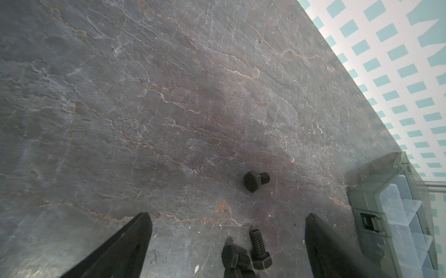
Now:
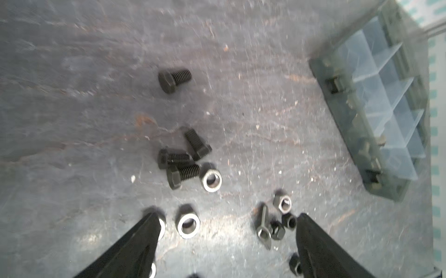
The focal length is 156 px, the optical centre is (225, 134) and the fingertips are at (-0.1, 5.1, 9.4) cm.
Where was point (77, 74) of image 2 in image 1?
[192, 153]
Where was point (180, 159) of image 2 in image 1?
[243, 262]
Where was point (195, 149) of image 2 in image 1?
[255, 253]
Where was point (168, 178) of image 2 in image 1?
[224, 277]
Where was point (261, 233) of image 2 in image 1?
out of view
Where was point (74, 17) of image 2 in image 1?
[207, 110]
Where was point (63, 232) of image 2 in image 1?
out of view
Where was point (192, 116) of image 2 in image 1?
[258, 215]
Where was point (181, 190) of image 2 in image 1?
out of view
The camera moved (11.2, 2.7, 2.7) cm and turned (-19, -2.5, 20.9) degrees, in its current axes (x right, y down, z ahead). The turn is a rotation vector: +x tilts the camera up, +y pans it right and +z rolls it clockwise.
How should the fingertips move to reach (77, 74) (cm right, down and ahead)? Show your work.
Match in image 1: (192, 153)
Lens distortion: small
Corrected for the turn = (192, 153) rotated by (19, 2.5, -20.9) degrees = (198, 111)
Parallax in x = 198 - 77 = 121 px
Pixels from centre = 198 - 225 = -27 px
Depth = (focal length · move right - pixels from centre · move ahead) / parallax = (156 · 11.2 - (-27) · 2.7) / 121 = (1747.2 - (-72.9)) / 121 = 1820.1 / 121 = 15.0 cm
Right of the camera ≈ -14.4 cm
Down from the camera ≈ -5.4 cm
Offset = (right, down, depth) - fingertips = (-14.4, -5.4, 15.0) - (-0.1, 5.1, 9.4) = (-14.3, -10.5, 5.6) cm
Between the fingers? no
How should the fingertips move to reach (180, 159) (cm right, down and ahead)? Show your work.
Match in image 1: (243, 262)
Lens distortion: small
Corrected for the turn = (243, 262) rotated by (19, 2.5, -20.9) degrees = (275, 181)
Parallax in x = 275 - 180 = 95 px
Pixels from centre = 275 - 225 = 50 px
Depth = (focal length · move right - pixels from centre · move ahead) / parallax = (156 · 11.2 - 50 · 2.7) / 95 = (1747.2 - 135) / 95 = 1612.2 / 95 = 17.0 cm
Right of the camera ≈ -5.0 cm
Down from the camera ≈ 2.6 cm
Offset = (right, down, depth) - fingertips = (-5.0, 2.6, 17.0) - (-0.1, 5.1, 9.4) = (-4.9, -2.5, 7.6) cm
Between the fingers? no
